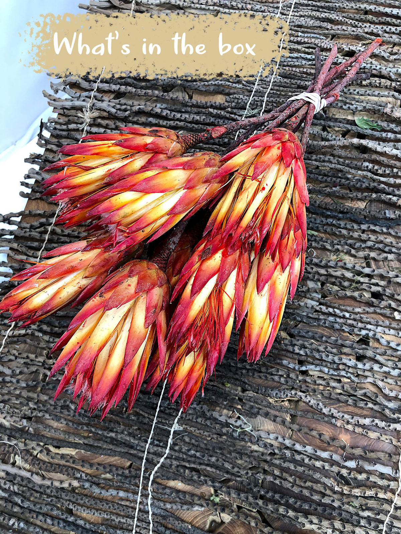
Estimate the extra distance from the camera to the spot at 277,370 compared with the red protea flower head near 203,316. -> roughly 3 inches
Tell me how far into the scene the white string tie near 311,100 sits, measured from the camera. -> roughly 15 inches
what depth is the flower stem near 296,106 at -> roughly 15 inches
